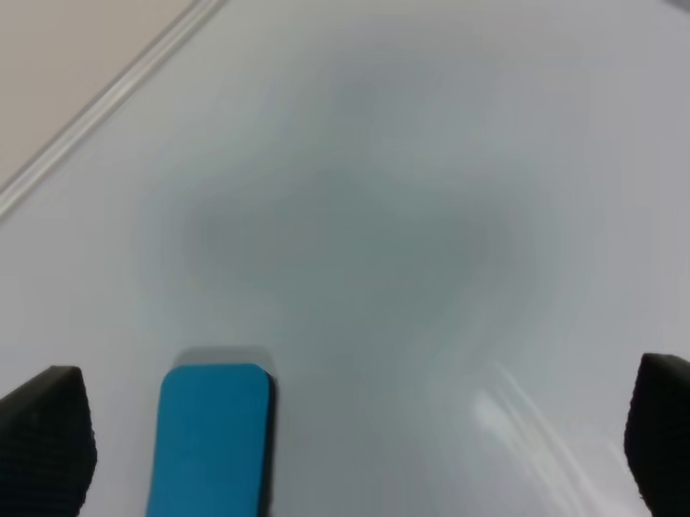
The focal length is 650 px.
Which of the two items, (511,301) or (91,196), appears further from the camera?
(91,196)

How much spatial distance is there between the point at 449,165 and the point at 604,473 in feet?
0.536

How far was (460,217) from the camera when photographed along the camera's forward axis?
0.329 m

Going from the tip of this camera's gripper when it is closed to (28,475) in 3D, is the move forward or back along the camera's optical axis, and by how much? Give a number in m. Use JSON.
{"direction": "back", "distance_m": 0.023}

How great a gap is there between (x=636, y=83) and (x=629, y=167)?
5.1cm

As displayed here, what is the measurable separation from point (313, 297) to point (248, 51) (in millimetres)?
171

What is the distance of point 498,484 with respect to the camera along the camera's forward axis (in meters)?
0.270

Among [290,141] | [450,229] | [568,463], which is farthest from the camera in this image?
[290,141]

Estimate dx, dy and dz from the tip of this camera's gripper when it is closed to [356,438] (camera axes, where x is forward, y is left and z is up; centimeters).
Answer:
(17.0, -0.1, -4.9)

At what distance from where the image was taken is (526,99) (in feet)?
1.149

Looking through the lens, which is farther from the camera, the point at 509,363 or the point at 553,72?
the point at 553,72

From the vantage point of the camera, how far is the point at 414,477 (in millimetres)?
275

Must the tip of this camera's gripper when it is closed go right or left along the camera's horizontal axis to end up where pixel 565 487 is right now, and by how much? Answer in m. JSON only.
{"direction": "right", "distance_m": 0.085}

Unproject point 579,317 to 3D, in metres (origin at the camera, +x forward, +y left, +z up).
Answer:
(0.296, -0.104, -0.026)

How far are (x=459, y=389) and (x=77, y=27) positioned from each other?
0.327 meters

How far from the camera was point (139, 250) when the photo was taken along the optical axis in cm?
35.5

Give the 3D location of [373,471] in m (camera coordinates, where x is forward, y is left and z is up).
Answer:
(0.282, -0.011, -0.091)

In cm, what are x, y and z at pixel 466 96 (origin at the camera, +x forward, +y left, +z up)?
(35.1, -6.3, 8.7)

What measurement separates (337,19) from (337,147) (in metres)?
0.093

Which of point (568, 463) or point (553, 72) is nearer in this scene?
point (568, 463)

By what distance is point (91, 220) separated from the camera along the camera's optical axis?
37.6 cm

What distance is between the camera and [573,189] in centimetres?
32.0

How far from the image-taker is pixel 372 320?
0.312 metres

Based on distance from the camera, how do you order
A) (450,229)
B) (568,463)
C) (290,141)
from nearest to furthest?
1. (568,463)
2. (450,229)
3. (290,141)

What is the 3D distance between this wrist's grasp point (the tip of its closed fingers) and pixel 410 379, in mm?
175

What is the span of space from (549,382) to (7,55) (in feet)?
1.190

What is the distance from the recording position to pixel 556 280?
0.305 m
